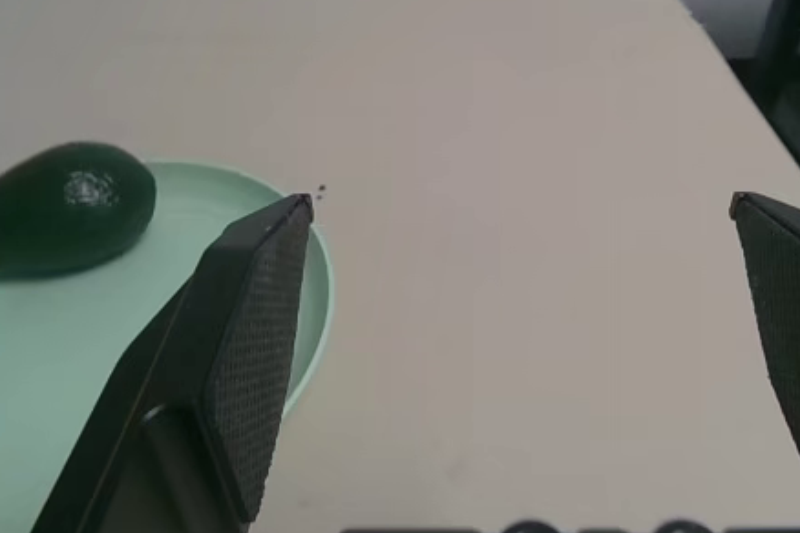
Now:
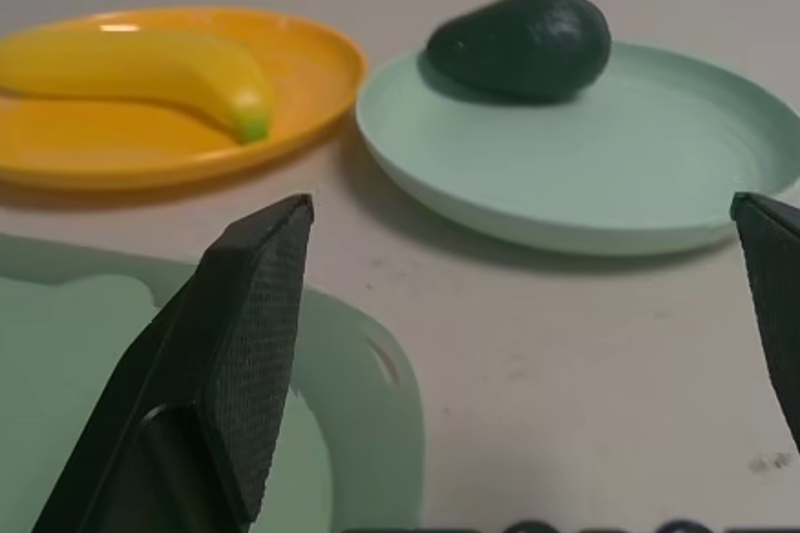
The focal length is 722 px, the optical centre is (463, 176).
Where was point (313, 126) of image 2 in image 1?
out of view
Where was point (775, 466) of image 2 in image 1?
out of view
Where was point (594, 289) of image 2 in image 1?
out of view
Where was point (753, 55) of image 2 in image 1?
[356, 117]
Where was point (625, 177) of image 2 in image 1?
hidden
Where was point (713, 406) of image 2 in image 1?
out of view
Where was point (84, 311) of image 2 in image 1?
out of view
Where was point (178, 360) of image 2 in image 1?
on the gripper
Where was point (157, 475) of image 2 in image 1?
on the gripper
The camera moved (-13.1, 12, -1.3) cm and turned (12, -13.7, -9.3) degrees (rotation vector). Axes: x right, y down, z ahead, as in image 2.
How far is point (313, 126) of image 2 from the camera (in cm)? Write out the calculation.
In image 1: out of view, so can't triangulate
Depth ≈ 30.2 cm
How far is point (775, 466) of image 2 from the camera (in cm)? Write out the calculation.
In image 1: out of view, so can't triangulate
Depth ≈ 18.2 cm
